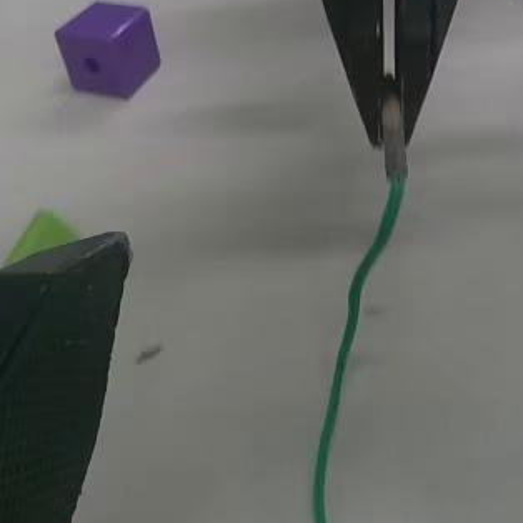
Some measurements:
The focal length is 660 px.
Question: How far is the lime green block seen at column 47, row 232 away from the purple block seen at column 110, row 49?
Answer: 10.4 centimeters or so.

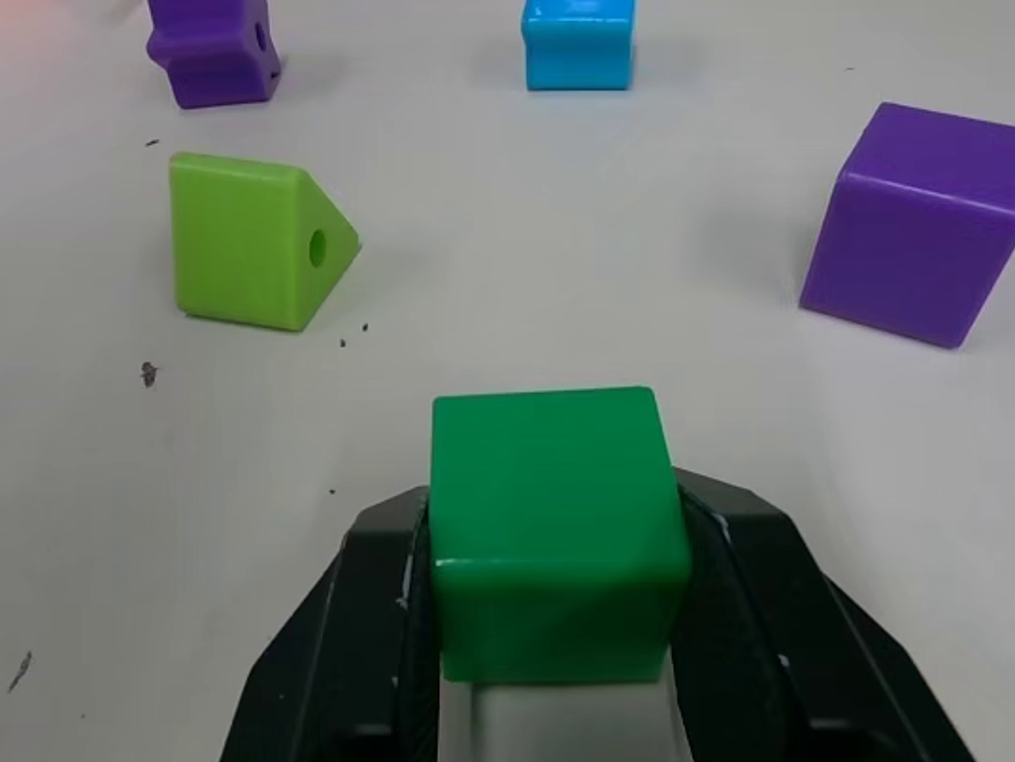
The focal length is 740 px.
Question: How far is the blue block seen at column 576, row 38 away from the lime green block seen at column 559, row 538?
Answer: 16.4 centimeters or so.

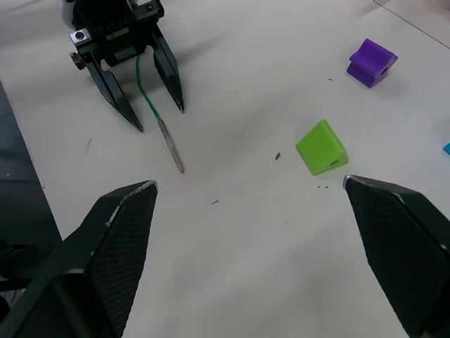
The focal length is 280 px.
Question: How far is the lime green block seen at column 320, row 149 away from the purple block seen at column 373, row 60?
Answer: 11.2 centimeters or so.

